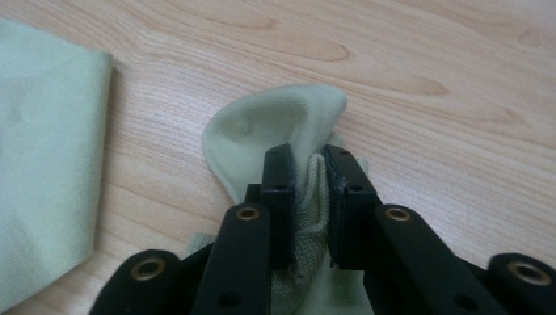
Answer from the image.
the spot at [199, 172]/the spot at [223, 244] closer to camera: The spot at [223, 244]
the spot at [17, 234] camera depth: 0.088 meters
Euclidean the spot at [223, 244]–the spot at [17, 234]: 0.075 meters
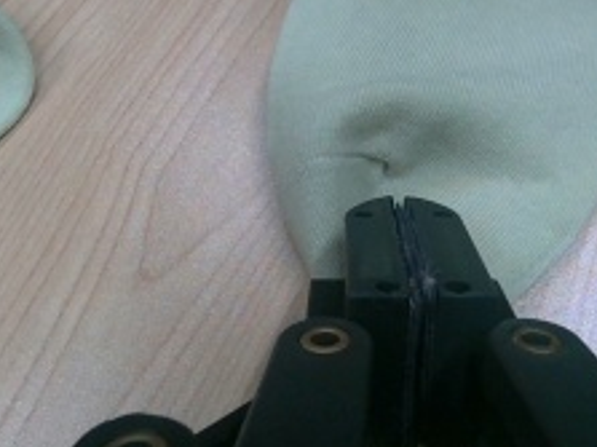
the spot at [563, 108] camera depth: 0.124 meters
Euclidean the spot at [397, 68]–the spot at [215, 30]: 0.055 meters
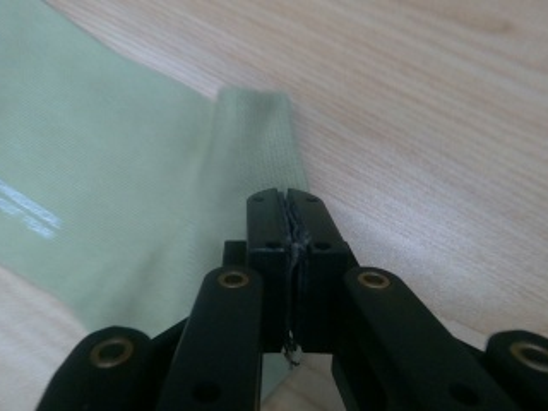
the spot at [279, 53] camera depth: 0.147 meters
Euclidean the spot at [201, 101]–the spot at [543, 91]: 0.136 meters
